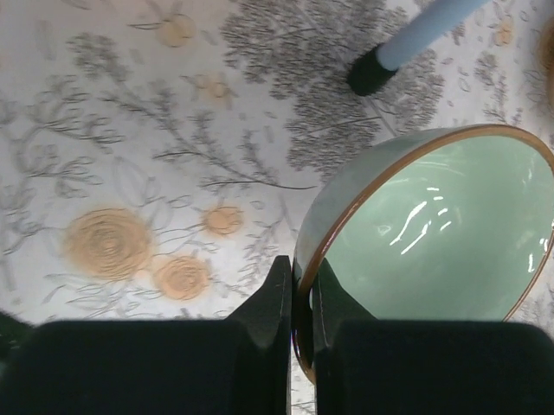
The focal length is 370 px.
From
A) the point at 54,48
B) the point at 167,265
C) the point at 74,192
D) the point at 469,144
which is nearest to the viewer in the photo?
the point at 469,144

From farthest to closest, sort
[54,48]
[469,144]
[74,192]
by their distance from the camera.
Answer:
[74,192]
[54,48]
[469,144]

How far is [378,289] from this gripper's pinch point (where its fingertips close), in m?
0.041

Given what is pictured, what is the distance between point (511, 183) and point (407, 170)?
4.4 cm

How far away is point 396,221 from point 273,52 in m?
0.101

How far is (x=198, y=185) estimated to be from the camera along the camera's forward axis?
0.194m

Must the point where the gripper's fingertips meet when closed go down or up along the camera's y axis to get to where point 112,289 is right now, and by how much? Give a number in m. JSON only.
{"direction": "down", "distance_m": 0.022}

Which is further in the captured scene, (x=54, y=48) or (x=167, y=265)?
(x=167, y=265)

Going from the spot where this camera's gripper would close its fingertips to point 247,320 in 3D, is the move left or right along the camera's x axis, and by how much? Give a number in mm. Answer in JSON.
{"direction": "left", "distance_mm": 18}

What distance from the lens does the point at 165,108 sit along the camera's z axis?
6.97 inches

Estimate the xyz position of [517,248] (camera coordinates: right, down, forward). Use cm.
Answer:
(10.8, 1.8, 15.7)

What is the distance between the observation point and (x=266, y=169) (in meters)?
0.202

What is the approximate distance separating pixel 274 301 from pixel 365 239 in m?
0.076

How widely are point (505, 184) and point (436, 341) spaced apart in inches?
5.57

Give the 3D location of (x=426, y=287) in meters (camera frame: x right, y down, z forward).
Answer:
(0.070, 0.037, 0.168)

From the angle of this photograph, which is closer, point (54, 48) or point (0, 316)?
point (54, 48)

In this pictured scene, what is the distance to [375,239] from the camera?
0.160 metres

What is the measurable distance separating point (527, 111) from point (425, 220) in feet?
0.512

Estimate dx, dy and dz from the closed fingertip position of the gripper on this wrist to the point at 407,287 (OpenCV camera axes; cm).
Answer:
(4.9, 1.7, 1.9)

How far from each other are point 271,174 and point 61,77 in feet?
0.335

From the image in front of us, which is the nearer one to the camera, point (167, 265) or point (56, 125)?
point (56, 125)

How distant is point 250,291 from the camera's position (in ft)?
0.739

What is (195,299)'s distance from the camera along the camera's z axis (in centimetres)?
21.6

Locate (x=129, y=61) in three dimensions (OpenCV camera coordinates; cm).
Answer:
(-6.3, -6.3, 16.6)

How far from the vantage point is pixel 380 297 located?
0.540ft

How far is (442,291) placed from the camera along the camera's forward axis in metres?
0.167

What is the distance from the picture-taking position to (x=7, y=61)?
155mm
